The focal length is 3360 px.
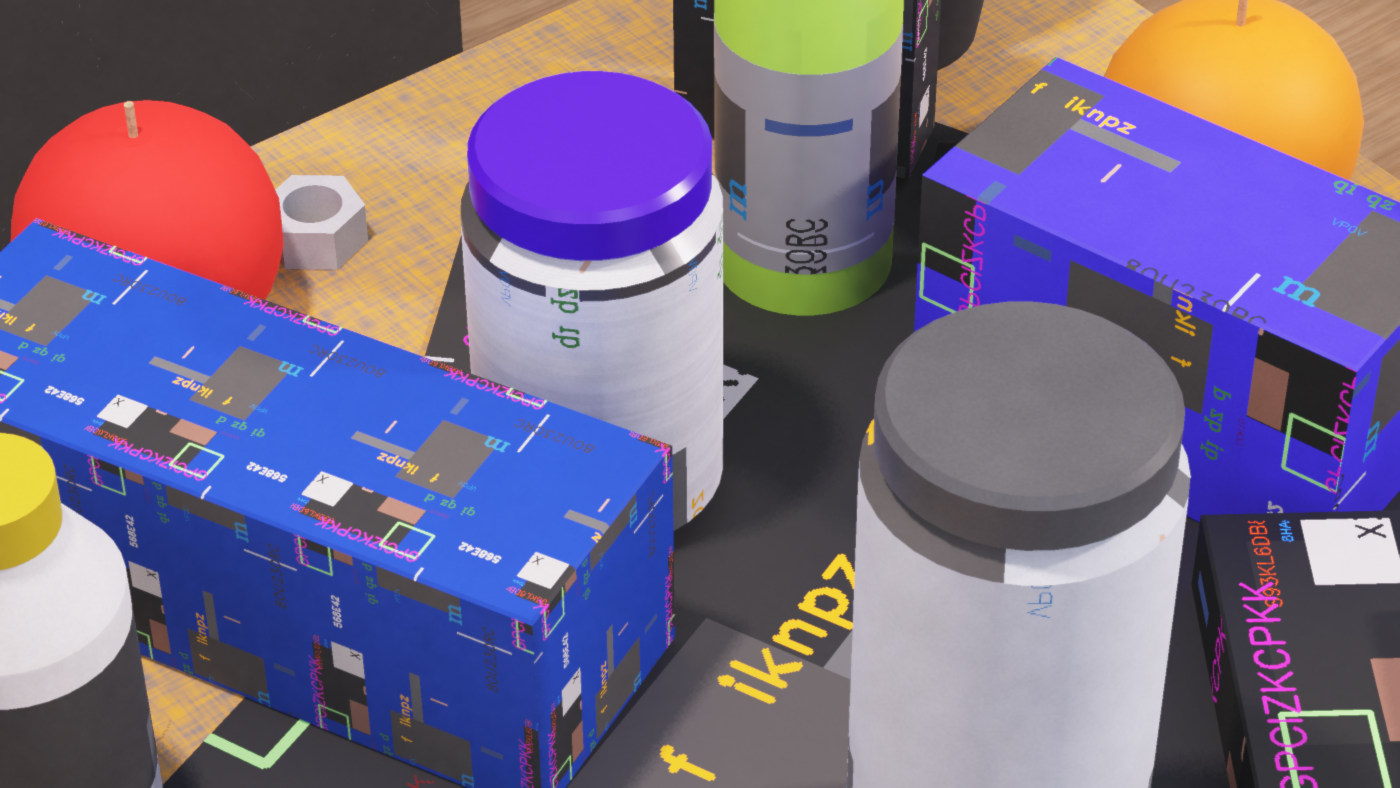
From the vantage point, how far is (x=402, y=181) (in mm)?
976

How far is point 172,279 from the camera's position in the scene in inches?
33.03

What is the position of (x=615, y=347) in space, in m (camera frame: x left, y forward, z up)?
(0.020, 0.809, 0.011)

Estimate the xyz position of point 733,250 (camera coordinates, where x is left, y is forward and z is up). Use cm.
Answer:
(-0.9, 92.7, 4.0)

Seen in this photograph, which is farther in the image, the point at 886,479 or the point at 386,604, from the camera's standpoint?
the point at 386,604

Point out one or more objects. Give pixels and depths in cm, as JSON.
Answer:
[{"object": "jar", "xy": [602, 262], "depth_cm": 79.7}, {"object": "box", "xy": [1190, 278], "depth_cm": 82.9}]

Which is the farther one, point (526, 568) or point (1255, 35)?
point (1255, 35)

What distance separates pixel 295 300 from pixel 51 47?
0.420 m

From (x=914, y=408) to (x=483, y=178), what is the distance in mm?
162

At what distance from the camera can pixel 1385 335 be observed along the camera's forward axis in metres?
0.813

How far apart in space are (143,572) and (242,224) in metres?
0.114

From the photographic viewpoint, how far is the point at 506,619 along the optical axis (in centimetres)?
75.4

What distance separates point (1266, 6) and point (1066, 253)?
125 mm

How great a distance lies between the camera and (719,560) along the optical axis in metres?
0.860

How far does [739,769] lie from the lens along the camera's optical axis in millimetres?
808

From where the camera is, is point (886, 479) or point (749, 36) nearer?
point (886, 479)

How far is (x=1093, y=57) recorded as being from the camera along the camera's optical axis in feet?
3.343

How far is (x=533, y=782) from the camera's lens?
78.8cm
